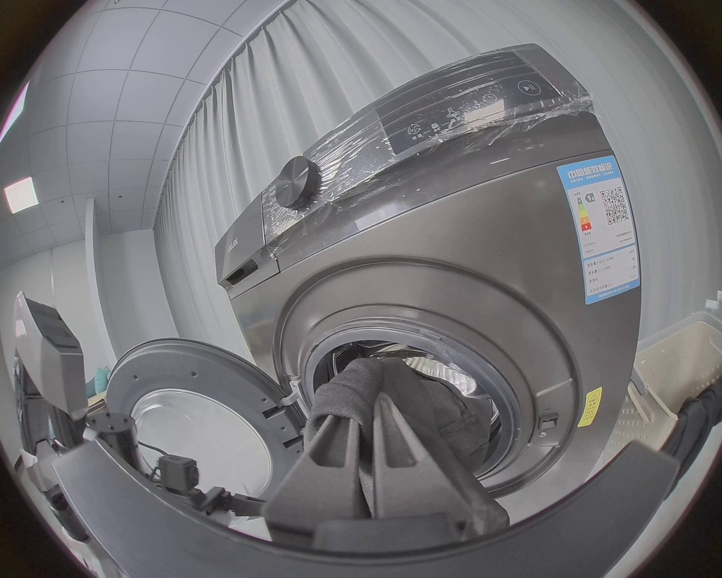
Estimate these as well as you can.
I'd like the distance from the camera to the point at (254, 442).
271 mm
Where along the depth axis is the washing machine at (451, 226), counting from the camera?
143 mm
How far is the point at (465, 307) from where the picture was taken?
161 mm
What distance is the point at (502, 336) from the camera at?
149 mm
Which is the more faraway one, the point at (267, 133) or the point at (367, 134)?
the point at (267, 133)
